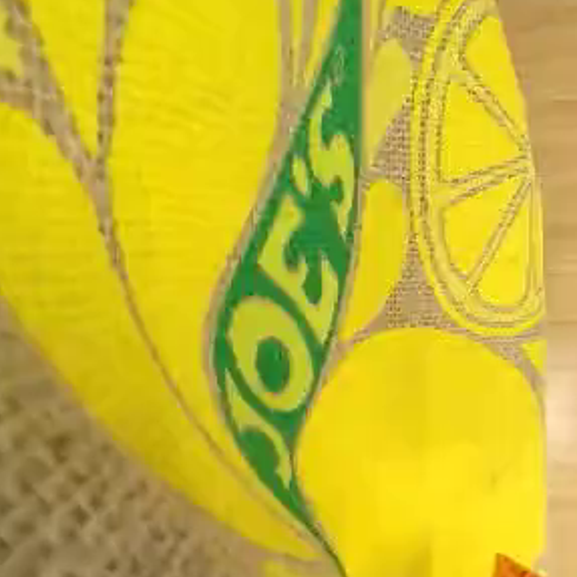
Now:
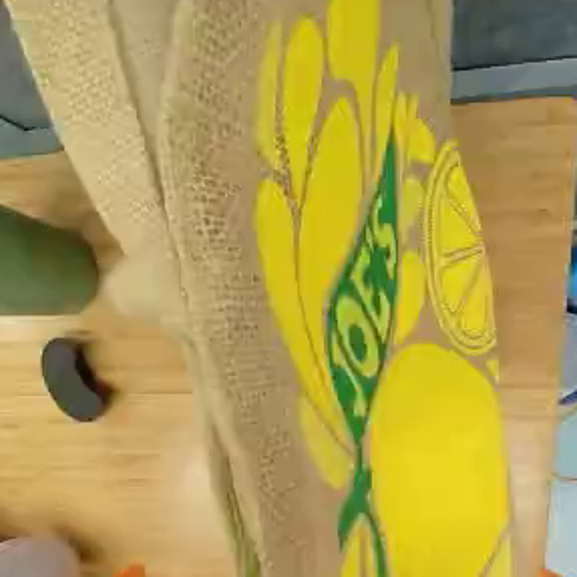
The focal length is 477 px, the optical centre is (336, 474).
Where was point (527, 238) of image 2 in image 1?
out of view
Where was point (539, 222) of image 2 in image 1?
out of view
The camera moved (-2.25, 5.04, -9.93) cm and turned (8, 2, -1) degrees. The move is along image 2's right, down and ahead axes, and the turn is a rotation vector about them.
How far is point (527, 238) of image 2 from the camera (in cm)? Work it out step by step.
Same point in image 1: out of view, so can't triangulate
Estimated depth ~ 34.9 cm
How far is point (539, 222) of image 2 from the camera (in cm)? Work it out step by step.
Same point in image 1: out of view, so can't triangulate
Estimated depth ~ 34.5 cm
